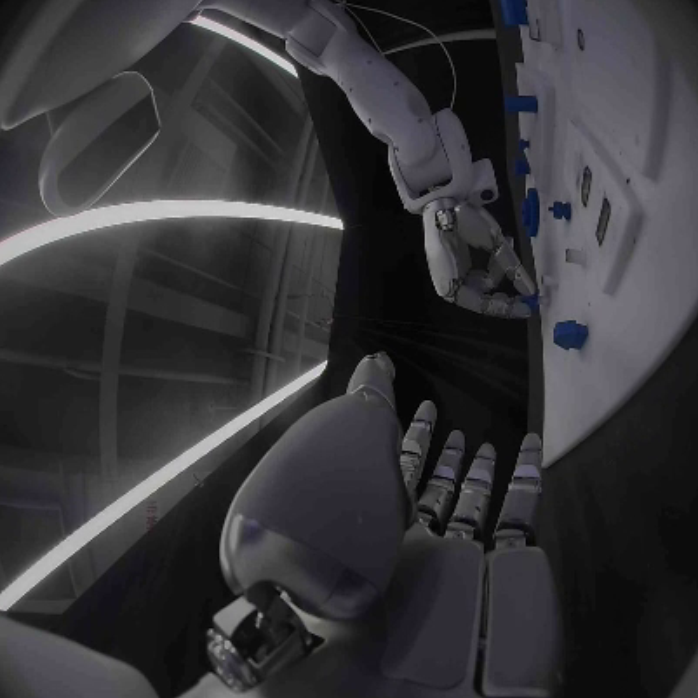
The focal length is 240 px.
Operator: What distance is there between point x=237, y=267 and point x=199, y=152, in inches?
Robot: 40.4
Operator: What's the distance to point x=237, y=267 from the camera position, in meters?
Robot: 2.352
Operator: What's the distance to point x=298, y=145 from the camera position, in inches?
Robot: 109.1
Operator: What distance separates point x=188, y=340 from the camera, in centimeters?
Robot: 188.8
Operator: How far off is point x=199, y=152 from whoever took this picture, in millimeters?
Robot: 1719
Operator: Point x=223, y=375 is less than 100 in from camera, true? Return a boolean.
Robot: True
